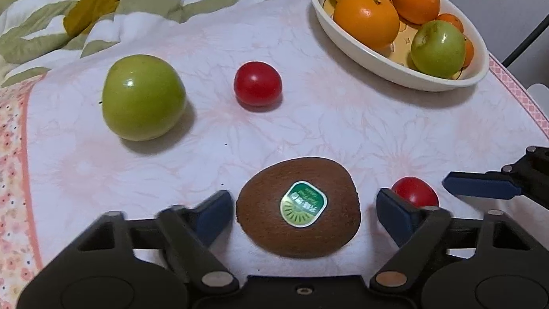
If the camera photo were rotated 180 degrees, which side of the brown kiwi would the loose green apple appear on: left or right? Right
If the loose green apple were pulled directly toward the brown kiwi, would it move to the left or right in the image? Right
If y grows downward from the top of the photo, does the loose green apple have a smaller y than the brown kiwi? Yes
